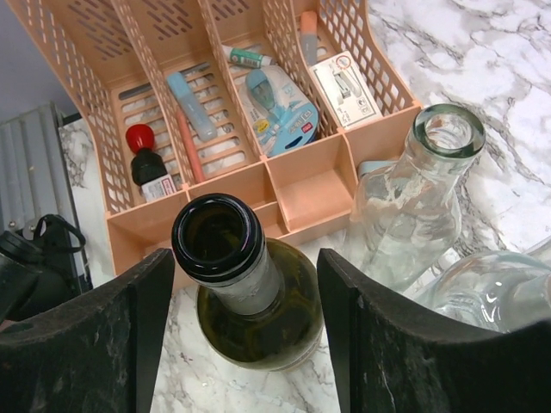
- Viewed in portrait after a clockwise quarter-turn, does the short bottle at (150, 176) lie toward the top or bottom?
= top
- Is the red-capped stopper in the direction the gripper goes when it moves right in the camera image?
= no
